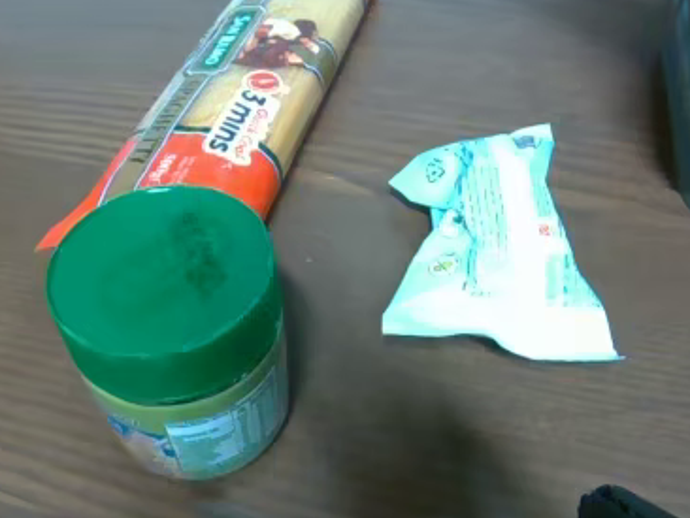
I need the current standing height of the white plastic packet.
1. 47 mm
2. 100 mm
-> 1
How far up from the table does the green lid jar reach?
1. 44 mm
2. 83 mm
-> 2
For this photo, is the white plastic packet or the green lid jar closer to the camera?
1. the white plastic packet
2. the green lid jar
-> 2
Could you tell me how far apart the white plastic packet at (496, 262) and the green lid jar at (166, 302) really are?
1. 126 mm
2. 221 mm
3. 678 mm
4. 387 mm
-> 1
